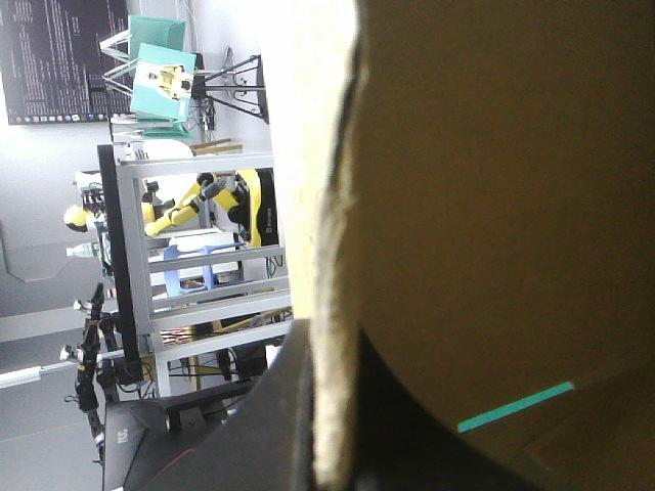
Pixel x=259, y=184 is how far from pixel x=144, y=31, in meters?
~1.37 m
How far off is pixel x=40, y=130 from pixel x=195, y=185, in meters?
~1.51 m
depth from camera for pixel x=140, y=100
(in meters)
~3.38 m
i need the depth for pixel x=280, y=463
(in meters)
~0.06 m
Is it the case that pixel x=259, y=184 lies farther from the camera than pixel x=54, y=217?
No
Estimate, in the real 3D scene, the distance from pixel x=280, y=463 to pixel x=54, y=217. (in meters)
~5.39 m
Looking at this photo, what's the depth of pixel x=40, y=130, in meters?
~4.76 m
